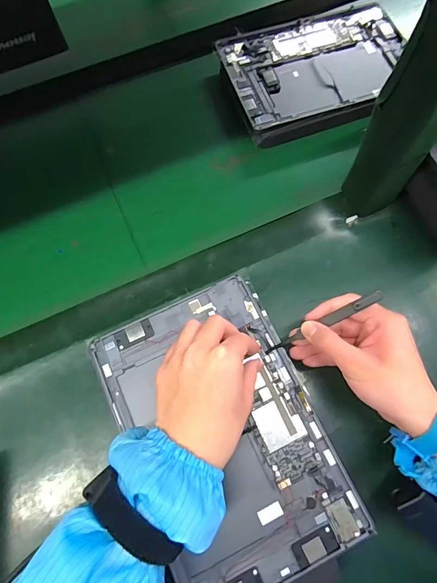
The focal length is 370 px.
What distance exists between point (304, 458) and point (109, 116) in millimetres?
486

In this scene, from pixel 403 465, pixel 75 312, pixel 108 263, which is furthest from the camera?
pixel 108 263

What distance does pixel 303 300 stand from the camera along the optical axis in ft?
1.320

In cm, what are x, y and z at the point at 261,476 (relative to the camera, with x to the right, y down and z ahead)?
(3.8, 16.4, 33.0)

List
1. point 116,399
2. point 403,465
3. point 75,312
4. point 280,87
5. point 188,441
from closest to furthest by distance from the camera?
point 188,441 → point 403,465 → point 116,399 → point 75,312 → point 280,87

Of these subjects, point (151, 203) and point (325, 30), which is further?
point (325, 30)

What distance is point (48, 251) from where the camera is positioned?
1.460 ft

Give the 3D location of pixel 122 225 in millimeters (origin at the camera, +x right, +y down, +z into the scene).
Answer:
(-117, -81, 444)

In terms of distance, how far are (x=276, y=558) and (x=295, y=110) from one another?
48.2cm

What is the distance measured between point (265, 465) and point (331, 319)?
14.3 cm

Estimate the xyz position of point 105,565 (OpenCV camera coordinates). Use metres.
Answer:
(-0.068, 0.165, 0.226)

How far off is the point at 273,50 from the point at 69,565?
0.599 meters

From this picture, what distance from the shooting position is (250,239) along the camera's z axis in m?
0.413

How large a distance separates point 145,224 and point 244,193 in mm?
128

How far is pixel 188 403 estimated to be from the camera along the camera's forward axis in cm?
26.5

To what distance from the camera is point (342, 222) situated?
1.385 feet

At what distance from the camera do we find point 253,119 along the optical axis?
1.510 ft

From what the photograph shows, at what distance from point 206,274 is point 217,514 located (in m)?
0.234

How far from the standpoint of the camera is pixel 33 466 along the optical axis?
0.357 meters

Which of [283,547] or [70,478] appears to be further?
[70,478]

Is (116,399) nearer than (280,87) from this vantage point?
Yes

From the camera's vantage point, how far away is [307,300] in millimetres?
402

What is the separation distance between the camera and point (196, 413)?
26.0cm
